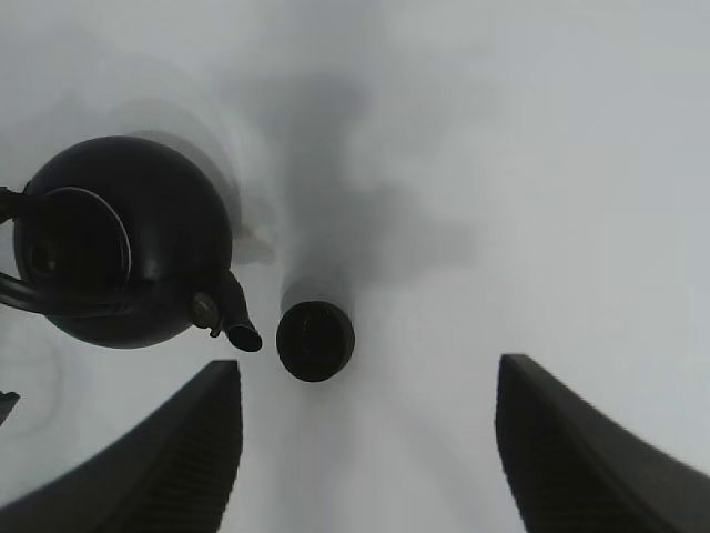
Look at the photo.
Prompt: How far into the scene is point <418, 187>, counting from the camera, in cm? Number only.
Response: 36.5

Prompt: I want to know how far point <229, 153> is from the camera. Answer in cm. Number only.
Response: 41.3

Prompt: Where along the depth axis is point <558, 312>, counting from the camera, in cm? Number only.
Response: 33.3

